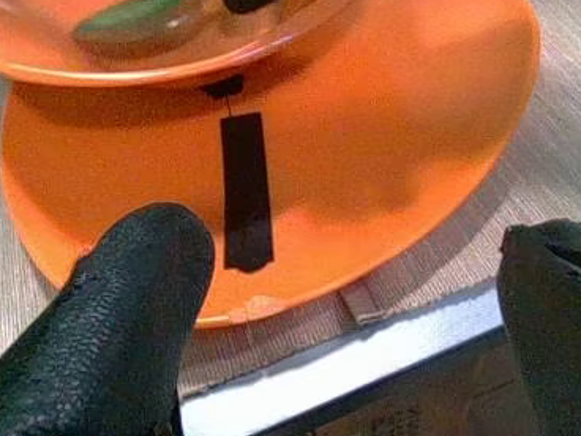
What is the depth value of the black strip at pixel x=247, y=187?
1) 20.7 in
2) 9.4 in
2) 9.4 in
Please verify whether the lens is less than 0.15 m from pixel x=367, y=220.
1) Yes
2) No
2) No
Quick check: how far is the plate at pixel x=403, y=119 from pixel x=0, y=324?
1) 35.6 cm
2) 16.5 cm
2) 16.5 cm
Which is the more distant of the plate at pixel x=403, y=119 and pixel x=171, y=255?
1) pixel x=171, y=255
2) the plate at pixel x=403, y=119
2) the plate at pixel x=403, y=119
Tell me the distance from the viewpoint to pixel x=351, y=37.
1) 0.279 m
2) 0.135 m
1) 0.279 m
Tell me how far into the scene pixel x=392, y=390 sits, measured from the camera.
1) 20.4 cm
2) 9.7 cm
1) 20.4 cm
